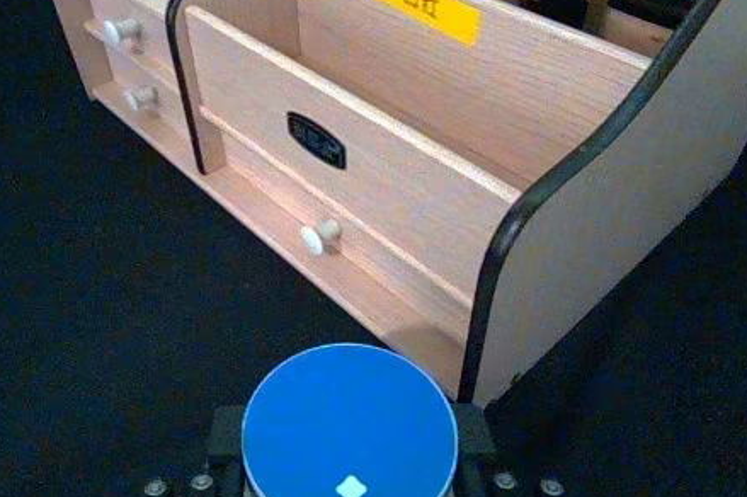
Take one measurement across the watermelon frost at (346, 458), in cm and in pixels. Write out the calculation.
Actual size ≈ 4.3 cm
Edges: (244, 463), (458, 454)
Apparent size = √((458 - 244)² + (463 - 454)²) = 214 px
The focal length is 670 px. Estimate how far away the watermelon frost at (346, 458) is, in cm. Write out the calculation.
Depth = focal length · actual size / apparent size = 670 · 4.3 / 214 = 13.5 cm
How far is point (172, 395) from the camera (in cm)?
24.1
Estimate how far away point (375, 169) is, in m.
0.212
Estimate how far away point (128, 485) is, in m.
0.218
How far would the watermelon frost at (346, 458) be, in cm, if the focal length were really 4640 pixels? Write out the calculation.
Depth = focal length · actual size / apparent size = 4640 · 4.3 / 214 = 93.2 cm
